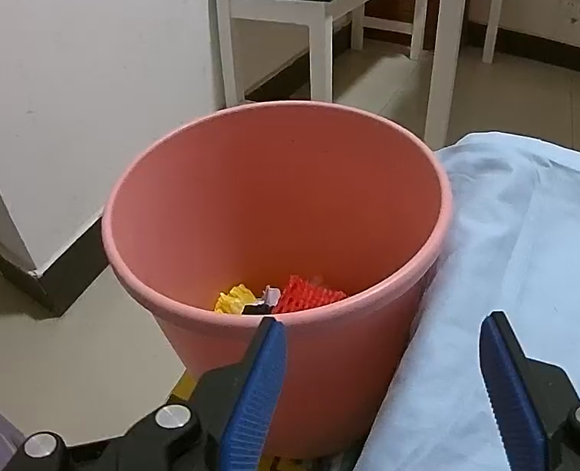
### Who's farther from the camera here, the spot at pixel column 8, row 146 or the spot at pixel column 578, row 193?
the spot at pixel column 8, row 146

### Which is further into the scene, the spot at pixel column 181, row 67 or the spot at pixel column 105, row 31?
the spot at pixel column 181, row 67

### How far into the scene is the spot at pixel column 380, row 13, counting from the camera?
169.9 centimeters

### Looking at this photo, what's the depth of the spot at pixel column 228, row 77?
110.3 centimeters

